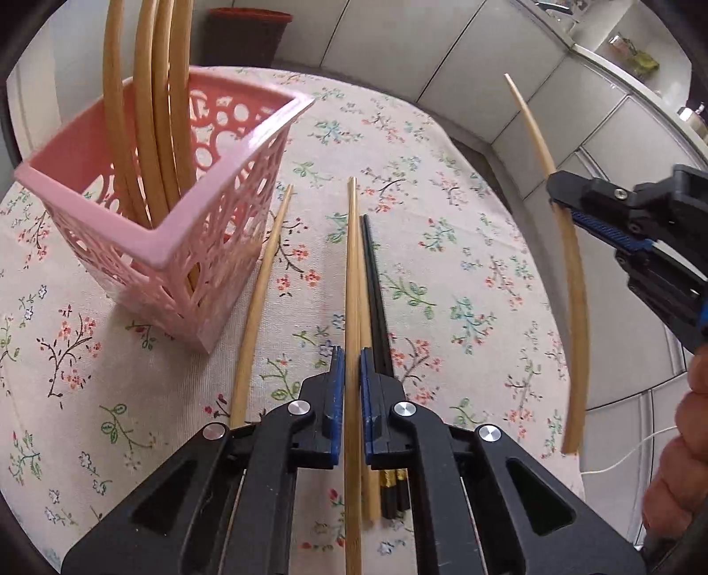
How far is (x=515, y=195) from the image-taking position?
2.862 ft

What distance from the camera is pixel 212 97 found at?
2.92 inches

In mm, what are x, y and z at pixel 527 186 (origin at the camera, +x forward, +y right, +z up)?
(806, 638, 380)

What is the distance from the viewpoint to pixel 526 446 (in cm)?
16.1

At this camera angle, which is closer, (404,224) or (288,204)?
(288,204)

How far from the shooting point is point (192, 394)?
0.108 metres

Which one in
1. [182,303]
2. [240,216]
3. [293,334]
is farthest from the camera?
[293,334]

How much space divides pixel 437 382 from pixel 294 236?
131 millimetres

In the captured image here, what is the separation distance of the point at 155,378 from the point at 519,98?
0.887ft

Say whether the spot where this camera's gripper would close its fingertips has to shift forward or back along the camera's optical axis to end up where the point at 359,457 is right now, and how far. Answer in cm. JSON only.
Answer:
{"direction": "back", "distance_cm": 2.8}

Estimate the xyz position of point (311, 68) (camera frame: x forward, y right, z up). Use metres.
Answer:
(0.767, -0.159, 0.829)

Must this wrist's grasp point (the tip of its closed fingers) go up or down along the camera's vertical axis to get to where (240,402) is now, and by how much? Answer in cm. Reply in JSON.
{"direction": "down", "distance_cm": 1.9}

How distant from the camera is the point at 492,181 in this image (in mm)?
972

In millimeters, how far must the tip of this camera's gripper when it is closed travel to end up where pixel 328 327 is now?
29

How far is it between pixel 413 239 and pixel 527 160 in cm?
96.5

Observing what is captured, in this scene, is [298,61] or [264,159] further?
[298,61]

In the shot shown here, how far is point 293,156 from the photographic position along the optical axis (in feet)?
0.680

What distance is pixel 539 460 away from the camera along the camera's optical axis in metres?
0.159

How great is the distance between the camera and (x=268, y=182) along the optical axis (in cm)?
9.8

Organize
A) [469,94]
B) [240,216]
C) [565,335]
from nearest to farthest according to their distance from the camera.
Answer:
[240,216]
[565,335]
[469,94]

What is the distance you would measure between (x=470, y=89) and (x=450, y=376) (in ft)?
3.669

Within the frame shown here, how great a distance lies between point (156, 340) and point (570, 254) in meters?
0.199

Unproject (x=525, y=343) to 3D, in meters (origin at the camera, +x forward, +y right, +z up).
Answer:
(0.210, 0.156, -0.049)

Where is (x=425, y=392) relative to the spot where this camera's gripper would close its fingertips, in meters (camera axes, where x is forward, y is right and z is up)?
(0.024, 0.044, -0.027)

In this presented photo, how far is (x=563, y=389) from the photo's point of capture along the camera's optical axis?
0.207 m

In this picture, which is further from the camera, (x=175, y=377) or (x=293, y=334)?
(x=293, y=334)

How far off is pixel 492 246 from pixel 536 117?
980 millimetres
